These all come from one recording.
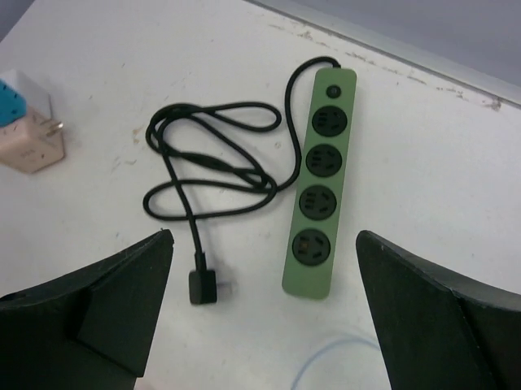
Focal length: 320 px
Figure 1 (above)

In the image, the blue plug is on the left.
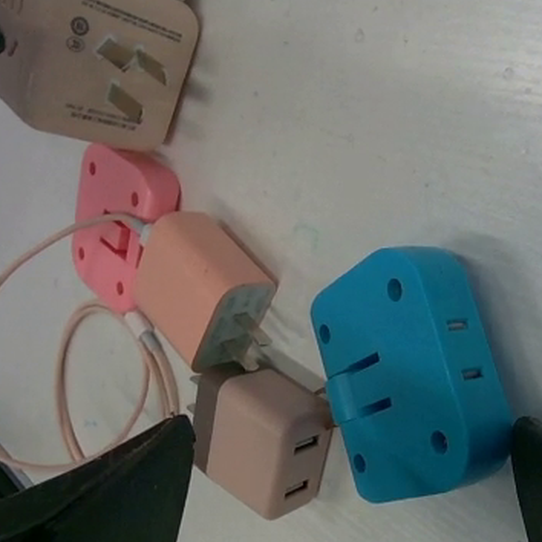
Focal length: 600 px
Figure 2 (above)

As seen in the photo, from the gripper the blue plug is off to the right.
